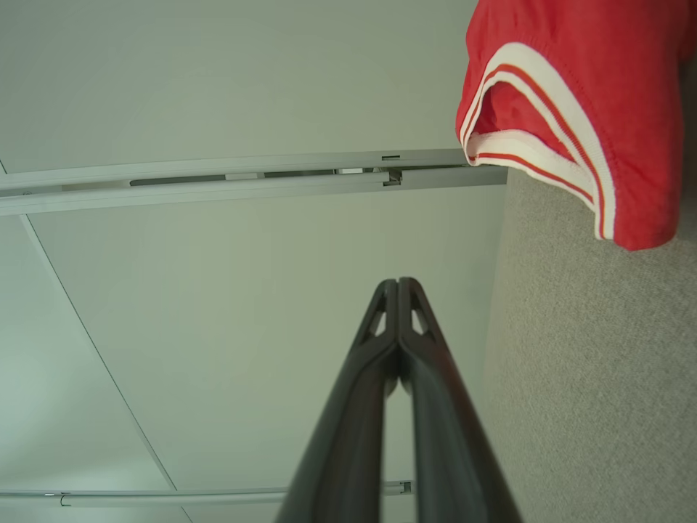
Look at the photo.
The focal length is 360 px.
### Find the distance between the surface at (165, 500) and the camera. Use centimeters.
105.8 centimeters

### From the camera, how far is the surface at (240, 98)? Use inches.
23.9 inches

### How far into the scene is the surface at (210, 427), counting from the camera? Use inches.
37.0 inches

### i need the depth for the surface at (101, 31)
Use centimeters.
57.1 centimeters

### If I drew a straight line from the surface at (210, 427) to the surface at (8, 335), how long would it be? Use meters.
0.489 meters

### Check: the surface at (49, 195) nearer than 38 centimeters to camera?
no

